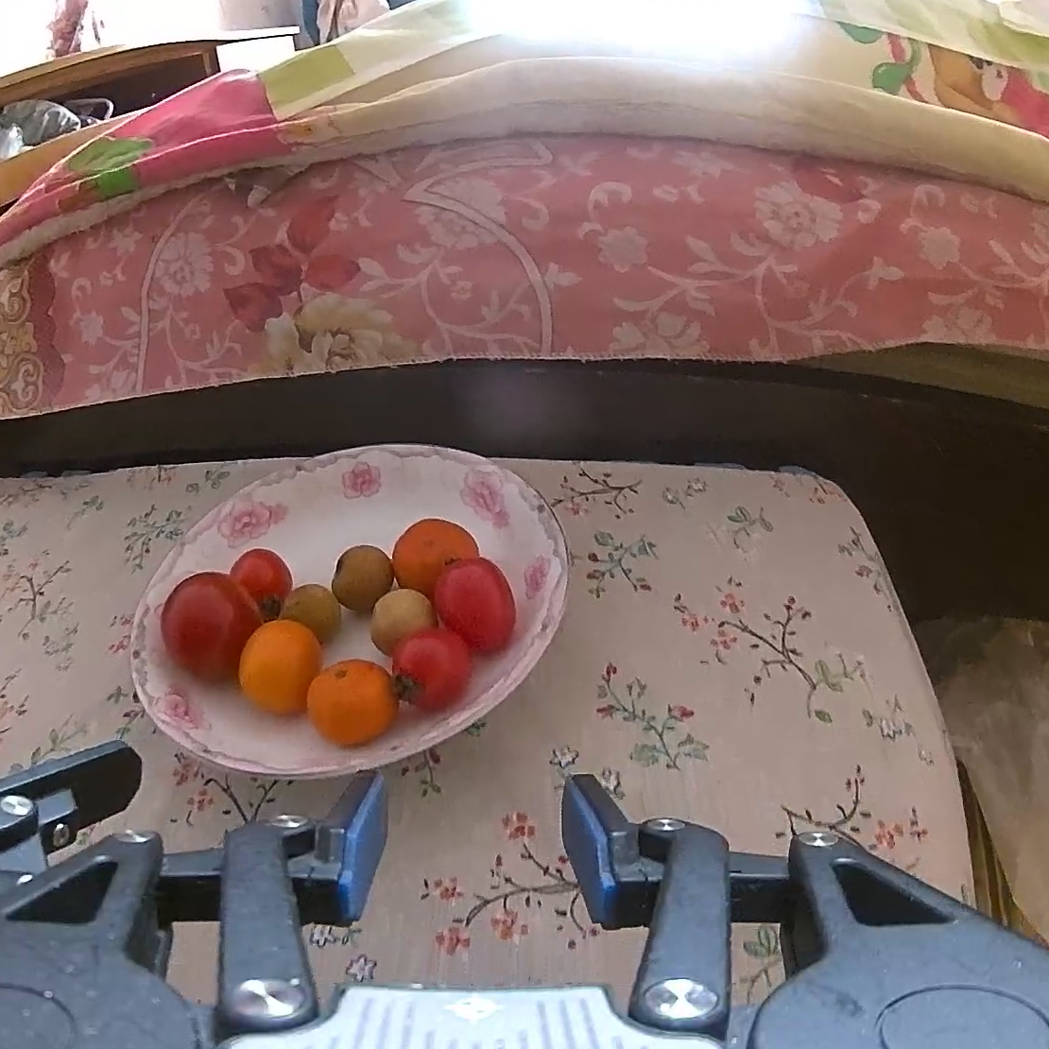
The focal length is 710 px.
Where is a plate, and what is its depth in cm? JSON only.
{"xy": [316, 509], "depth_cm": 33.8}
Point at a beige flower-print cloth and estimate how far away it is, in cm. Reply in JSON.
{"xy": [730, 667], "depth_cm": 26.1}
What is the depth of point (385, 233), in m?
0.32
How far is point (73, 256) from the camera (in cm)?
35.6
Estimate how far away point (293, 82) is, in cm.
28.6
